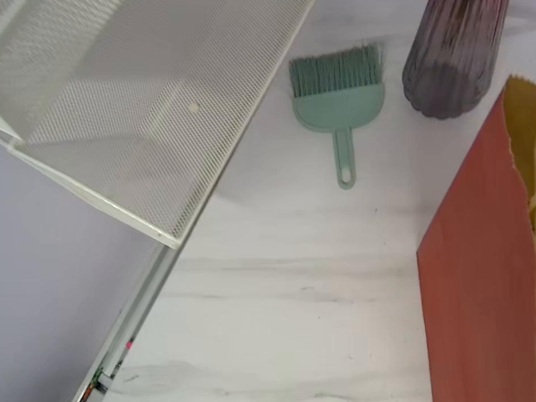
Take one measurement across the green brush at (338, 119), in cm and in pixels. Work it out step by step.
True size ≈ 9.9 cm
Edges: (301, 124), (376, 114)
Size in pixels = sqrt((376 - 301)^2 + (124 - 114)^2) = 76 px
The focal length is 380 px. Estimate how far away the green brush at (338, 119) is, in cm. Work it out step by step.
Depth = focal length * true size / size in pixels = 380 * 9.9 / 76 = 49.5 cm
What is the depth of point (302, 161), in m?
0.500
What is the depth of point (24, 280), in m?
0.376
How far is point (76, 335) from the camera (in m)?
0.459
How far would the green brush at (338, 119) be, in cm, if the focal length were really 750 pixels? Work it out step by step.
Depth = focal length * true size / size in pixels = 750 * 9.9 / 76 = 97.7 cm
